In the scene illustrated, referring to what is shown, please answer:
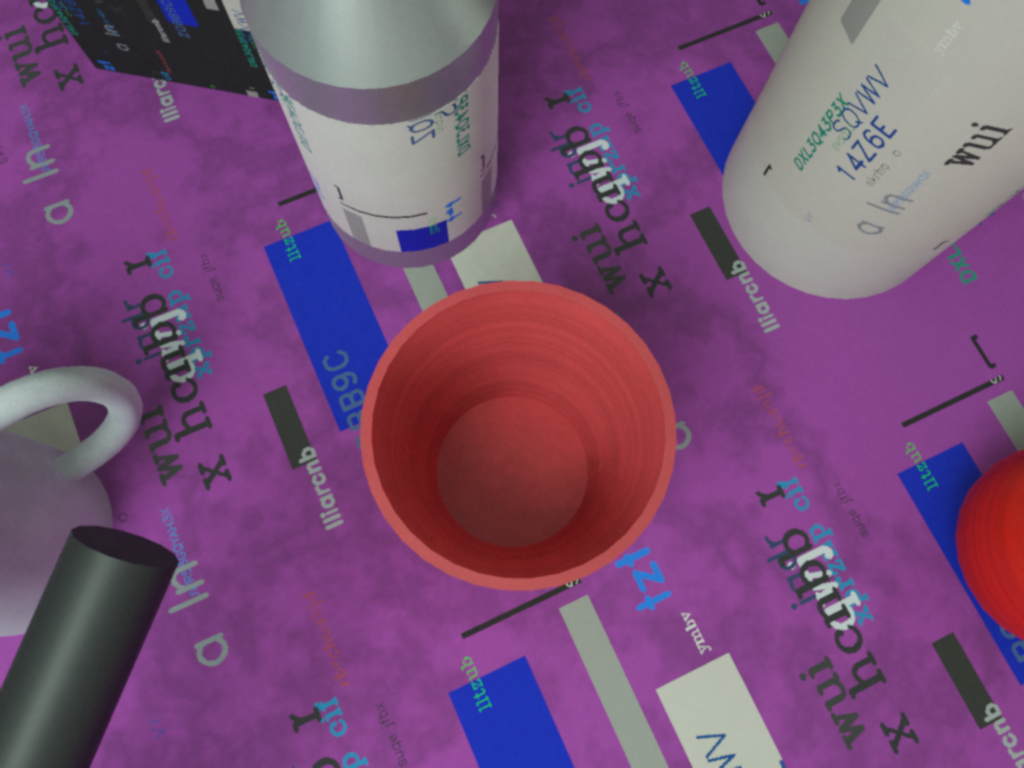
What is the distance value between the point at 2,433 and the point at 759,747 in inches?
10.18

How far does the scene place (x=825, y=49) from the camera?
0.734 feet

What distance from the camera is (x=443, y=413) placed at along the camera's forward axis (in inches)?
10.87

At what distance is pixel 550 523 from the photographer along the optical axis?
0.924 feet

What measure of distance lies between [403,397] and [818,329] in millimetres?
166

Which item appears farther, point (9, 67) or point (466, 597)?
point (9, 67)

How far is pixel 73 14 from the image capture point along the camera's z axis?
29.6cm

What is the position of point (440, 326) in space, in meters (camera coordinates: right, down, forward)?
(-0.021, -0.017, 0.232)

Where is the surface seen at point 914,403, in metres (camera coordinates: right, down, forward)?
(0.150, 0.007, 0.300)

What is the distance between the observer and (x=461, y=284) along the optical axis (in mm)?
308

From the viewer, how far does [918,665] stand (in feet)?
0.905

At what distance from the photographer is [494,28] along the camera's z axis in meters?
0.218

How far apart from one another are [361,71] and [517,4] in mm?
171

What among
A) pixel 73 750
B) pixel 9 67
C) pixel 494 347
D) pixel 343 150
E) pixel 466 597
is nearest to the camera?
pixel 73 750

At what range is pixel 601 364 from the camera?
0.805 ft

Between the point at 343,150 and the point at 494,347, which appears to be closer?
the point at 343,150

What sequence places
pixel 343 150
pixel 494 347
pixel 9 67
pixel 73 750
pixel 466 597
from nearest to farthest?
pixel 73 750 < pixel 343 150 < pixel 494 347 < pixel 466 597 < pixel 9 67

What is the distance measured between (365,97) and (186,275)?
137mm

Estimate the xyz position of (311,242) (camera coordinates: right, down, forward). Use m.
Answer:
(-0.077, -0.055, 0.312)

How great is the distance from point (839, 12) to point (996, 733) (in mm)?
236

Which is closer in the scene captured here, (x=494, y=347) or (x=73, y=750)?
(x=73, y=750)

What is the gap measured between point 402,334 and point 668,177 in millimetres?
153

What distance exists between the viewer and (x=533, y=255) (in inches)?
12.30
